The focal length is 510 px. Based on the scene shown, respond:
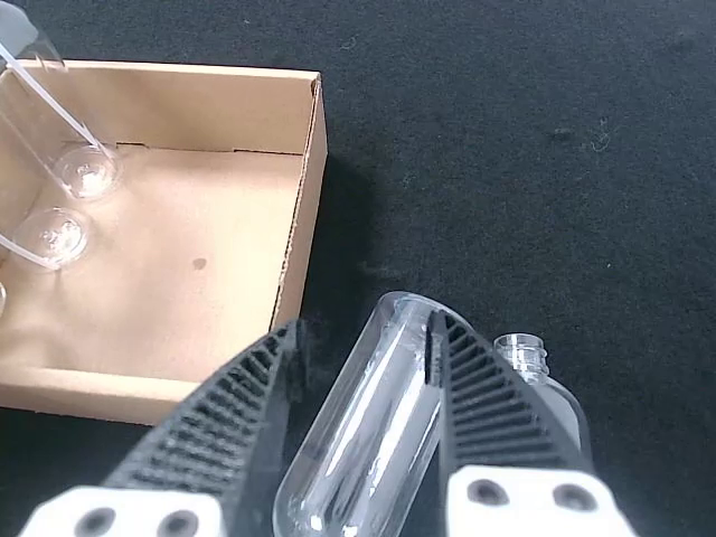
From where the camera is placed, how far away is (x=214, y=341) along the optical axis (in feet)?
0.708

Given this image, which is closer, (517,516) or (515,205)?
(517,516)

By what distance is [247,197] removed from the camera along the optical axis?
9.93 inches

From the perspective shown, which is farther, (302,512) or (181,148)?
(181,148)

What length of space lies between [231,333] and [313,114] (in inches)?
3.94

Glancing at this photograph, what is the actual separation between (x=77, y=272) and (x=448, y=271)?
0.171 meters

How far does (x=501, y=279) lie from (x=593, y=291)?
39mm

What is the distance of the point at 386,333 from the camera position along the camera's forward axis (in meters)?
0.205

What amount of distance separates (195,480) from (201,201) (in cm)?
18.9

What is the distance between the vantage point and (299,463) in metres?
0.181

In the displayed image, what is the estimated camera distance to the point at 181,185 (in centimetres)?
25.8

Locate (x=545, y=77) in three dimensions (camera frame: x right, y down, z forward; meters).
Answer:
(0.111, -0.106, 0.291)

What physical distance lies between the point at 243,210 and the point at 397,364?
0.109 meters

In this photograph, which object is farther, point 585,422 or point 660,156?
point 660,156

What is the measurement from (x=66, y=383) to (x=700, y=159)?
0.297m

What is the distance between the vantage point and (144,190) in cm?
25.7

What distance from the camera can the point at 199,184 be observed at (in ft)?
0.847

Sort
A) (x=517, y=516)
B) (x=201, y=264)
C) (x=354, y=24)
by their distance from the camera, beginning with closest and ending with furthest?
(x=517, y=516)
(x=201, y=264)
(x=354, y=24)

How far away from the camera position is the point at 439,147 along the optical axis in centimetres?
27.0

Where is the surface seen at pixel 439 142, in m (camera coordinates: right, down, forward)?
(0.047, -0.065, 0.272)

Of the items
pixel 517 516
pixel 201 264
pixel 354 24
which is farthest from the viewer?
pixel 354 24

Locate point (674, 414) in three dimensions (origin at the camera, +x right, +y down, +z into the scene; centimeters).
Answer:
(12.5, 5.8, 19.6)

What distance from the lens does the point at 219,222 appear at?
246 millimetres
